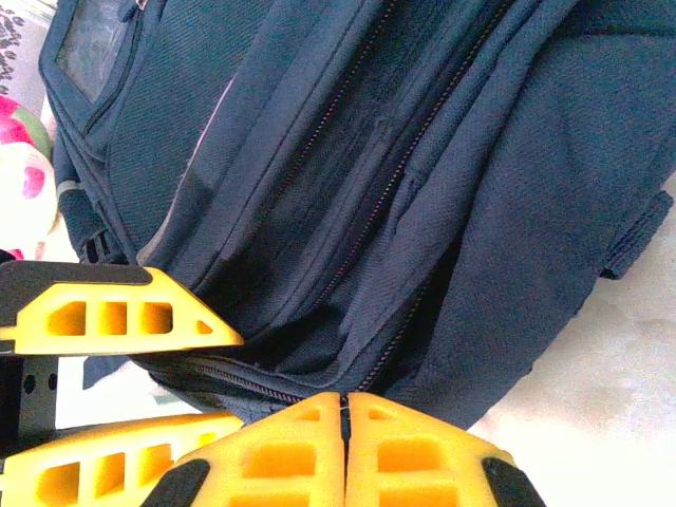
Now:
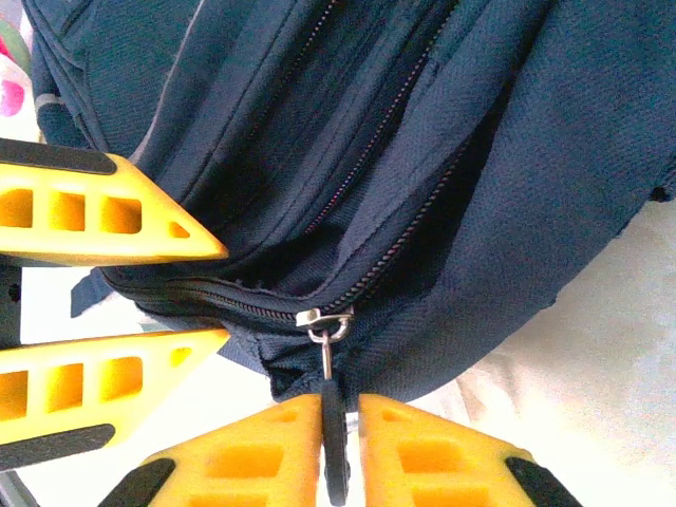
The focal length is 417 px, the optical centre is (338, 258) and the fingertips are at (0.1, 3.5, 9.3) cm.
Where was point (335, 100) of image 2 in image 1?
[327, 201]
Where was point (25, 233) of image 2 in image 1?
[80, 340]
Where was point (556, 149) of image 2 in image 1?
[512, 249]
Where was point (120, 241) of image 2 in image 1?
[156, 340]
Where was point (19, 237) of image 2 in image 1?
[75, 343]
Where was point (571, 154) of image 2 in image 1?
[526, 253]
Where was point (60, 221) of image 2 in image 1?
[107, 326]
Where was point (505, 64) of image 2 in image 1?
[466, 192]
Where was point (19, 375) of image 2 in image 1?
[72, 466]
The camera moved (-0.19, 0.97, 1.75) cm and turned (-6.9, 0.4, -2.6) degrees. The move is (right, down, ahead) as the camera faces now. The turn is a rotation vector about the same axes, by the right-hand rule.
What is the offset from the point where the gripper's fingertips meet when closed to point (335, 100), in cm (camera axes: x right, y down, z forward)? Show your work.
In image 1: (327, 201)
Lens distortion: small
With the camera's turn undone = (327, 201) rotated by (6.9, -0.4, 2.6) degrees = (328, 148)
Parallax in y = 148 − 100 = 48 px
Pixels from centre = 148 − 258 = -110 px
Depth = (focal length × move down − pixels from centre × move ahead) ÷ parallax = (417 × 0.97 − (-110) × 1.75) ÷ 48 = (404.49 − (-192.5)) ÷ 48 = 596.99 ÷ 48 = 12.4 cm
Right of the camera = (x − centre x) × depth ÷ focal length = (335 − 338) × 12.4 ÷ 417 = -0.1 cm
Down from the camera = (y − centre y) × depth ÷ focal length = (100 − 258) × 12.4 ÷ 417 = -4.7 cm
From the fingertips = (right, down, depth) − fingertips = (-0.1, -4.7, 12.4) − (0.1, 3.5, 9.3) = (-0.2, -8.2, 3.1) cm
Between the fingers? no
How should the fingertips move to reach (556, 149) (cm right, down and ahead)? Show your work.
In image 1: (512, 249)
Lens distortion: small
With the camera's turn undone = (512, 249) rotated by (6.9, -0.4, 2.6) degrees = (511, 206)
Parallax in y = 206 − 149 = 57 px
Pixels from centre = 206 − 258 = -52 px
Depth = (focal length × move down − pixels from centre × move ahead) ÷ parallax = (417 × 0.97 − (-52) × 1.75) ÷ 57 = (404.49 − (-91)) ÷ 57 = 495.49 ÷ 57 = 8.7 cm
Right of the camera = (x − centre x) × depth ÷ focal length = (556 − 338) × 8.7 ÷ 417 = 4.5 cm
Down from the camera = (y − centre y) × depth ÷ focal length = (149 − 258) × 8.7 ÷ 417 = -2.3 cm
From the fingertips = (right, down, depth) − fingertips = (4.5, -2.3, 8.7) − (0.1, 3.5, 9.3) = (4.4, -5.8, -0.6) cm
Between the fingers? no
